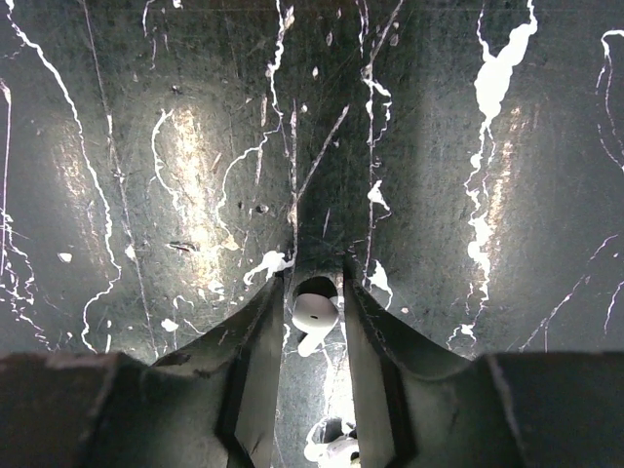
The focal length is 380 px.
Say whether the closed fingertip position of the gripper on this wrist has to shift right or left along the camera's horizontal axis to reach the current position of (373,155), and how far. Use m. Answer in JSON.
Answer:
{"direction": "right", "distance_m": 0.021}

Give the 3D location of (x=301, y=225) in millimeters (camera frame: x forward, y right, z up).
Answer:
(141, -5, 5)

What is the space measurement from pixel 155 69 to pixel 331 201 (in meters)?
0.071

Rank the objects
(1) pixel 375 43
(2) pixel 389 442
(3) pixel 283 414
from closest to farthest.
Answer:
(2) pixel 389 442 → (1) pixel 375 43 → (3) pixel 283 414

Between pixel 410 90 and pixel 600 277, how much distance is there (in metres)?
0.105

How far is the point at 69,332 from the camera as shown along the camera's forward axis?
16.6cm

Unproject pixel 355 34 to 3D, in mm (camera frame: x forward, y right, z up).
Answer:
(114, 12, 61)

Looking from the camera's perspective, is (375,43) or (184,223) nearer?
(375,43)

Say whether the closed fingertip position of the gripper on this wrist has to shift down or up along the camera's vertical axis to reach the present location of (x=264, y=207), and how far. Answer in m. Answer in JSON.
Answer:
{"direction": "up", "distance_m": 0.031}

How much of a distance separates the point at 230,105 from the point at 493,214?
9.9 centimetres

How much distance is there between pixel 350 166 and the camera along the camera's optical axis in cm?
13.2

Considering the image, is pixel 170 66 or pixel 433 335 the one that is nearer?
pixel 170 66

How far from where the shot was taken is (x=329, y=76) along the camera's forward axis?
0.120 metres

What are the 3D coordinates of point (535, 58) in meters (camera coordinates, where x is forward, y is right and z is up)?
(0.116, 0.067, 0.055)

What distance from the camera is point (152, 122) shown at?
127 mm

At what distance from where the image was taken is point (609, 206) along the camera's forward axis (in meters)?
0.135

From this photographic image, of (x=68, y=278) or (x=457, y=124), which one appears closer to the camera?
(x=457, y=124)

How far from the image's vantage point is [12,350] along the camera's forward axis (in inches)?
6.74

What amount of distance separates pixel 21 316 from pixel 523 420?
0.645 feet

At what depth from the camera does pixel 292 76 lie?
0.393ft

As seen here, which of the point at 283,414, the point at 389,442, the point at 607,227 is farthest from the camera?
the point at 283,414

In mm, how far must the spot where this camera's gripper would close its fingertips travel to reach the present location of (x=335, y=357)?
39

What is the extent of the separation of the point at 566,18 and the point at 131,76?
0.134m

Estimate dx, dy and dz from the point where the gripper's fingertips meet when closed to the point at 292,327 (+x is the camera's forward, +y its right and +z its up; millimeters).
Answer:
(12, -8, -18)

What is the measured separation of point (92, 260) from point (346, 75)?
11.9 cm

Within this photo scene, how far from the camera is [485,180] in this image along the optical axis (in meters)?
0.132

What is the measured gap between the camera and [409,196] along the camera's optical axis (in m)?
0.135
